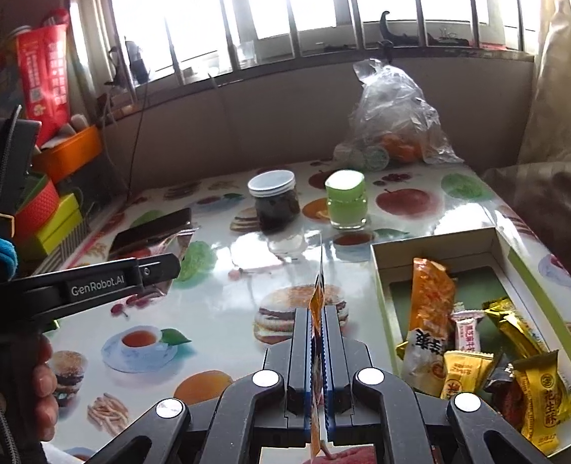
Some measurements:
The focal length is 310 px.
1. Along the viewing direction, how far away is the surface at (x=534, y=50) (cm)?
Roughly 47.2 centimeters.
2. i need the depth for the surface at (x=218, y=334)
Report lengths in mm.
Roughly 301 millimeters.
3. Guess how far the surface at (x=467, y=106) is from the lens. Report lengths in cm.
Roughly 58.2 centimeters.
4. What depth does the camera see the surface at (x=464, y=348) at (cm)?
Roughly 20.0 centimeters.
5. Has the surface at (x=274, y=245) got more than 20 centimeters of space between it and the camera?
Yes.
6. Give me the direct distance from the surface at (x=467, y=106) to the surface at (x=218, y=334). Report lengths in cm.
Roughly 68.5 centimeters.
